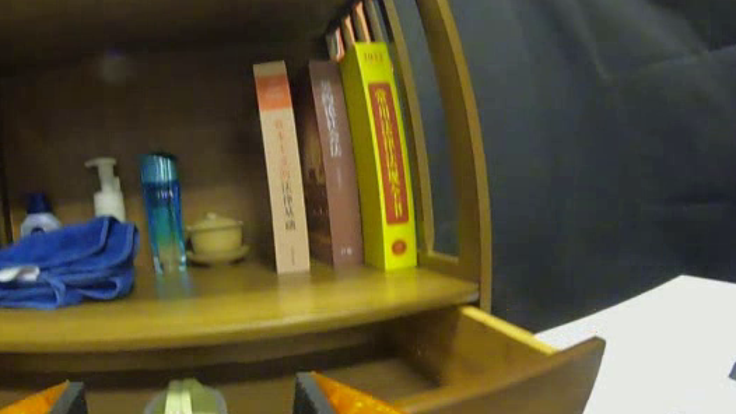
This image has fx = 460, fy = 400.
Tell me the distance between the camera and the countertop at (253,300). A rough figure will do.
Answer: 45cm
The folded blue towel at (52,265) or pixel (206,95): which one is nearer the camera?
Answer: The folded blue towel at (52,265)
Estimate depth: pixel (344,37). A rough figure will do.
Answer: 71cm
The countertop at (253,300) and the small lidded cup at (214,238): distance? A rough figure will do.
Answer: 24cm
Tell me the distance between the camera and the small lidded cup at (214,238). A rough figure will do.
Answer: 65cm
